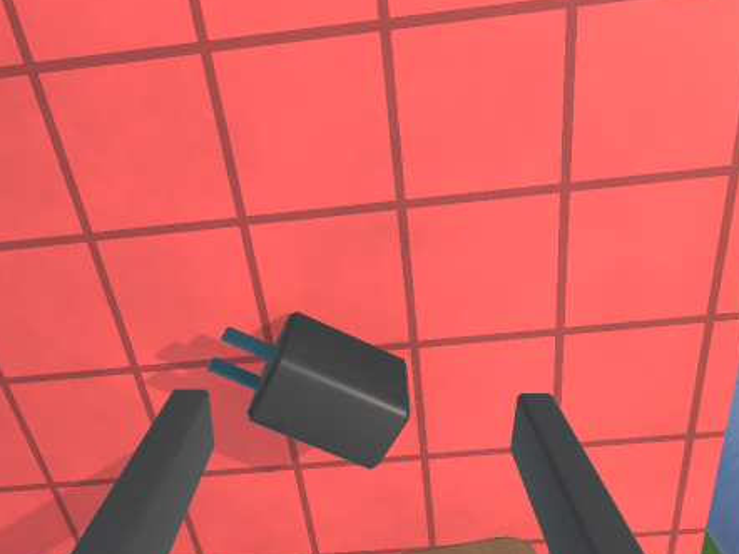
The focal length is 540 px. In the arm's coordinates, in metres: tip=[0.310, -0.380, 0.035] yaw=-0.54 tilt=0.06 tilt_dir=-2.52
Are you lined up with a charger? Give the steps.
Charger: at (325, 389)
Going straight down, the gripper lands at: (371, 264)
Gap right in the picture ≈ -0.013 m
Gap up in the picture ≈ -0.027 m
Picture right, in the arm's axes = (cos(yaw), sin(yaw)) = (cos(-0.54), sin(-0.54)) = (0.858, -0.514)
Picture up, in the arm's axes = (-sin(yaw), cos(yaw)) = (0.514, 0.858)
Move = gap right * picture right + gap up * picture up = -0.013 * (0.858, -0.514) + (-0.027) * (0.514, 0.858) = (-0.025, -0.016) m
Target = tip + move = (0.310, -0.380) + (-0.025, -0.016) = (0.285, -0.396) m
Distance to move = sqrt((-0.025)^2 + (-0.016)^2) = 0.030 m
Lined up (within 0.02 m)? 0.030 >= 0.02, so no
